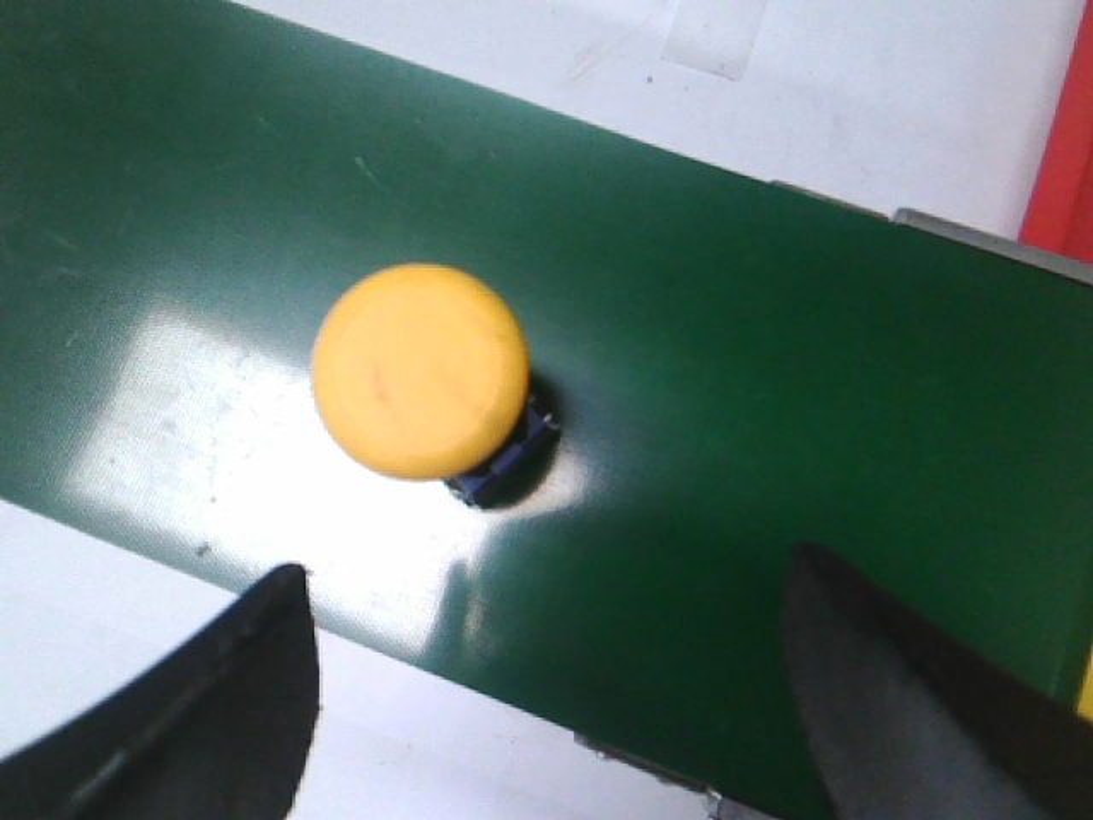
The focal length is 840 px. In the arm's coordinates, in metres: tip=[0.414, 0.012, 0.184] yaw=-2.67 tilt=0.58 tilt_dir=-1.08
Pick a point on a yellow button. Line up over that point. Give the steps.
Yellow button: pixel (419, 366)
Spot straight below the gripper: (565, 601)
Gap right in the image ≈ -0.024 m
Gap up in the image ≈ 0.041 m
Image right, in the arm's axes = (cos(yaw), sin(yaw)) = (cos(-2.67), sin(-2.67)) = (-0.891, -0.454)
Image up, in the arm's axes = (-sin(yaw), cos(yaw)) = (0.454, -0.891)
Move = gap right · image right + gap up · image up = -0.024 · (-0.891, -0.454) + 0.041 · (0.454, -0.891) = (0.040, -0.026) m
New position = tip + move = (0.414, 0.012) + (0.040, -0.026) = (0.454, -0.014) m
Distance to move = √(0.040² + (-0.026)²) = 0.048 m
Lined up already (within 0.02 m)? 0.048 ≥ 0.02, so no
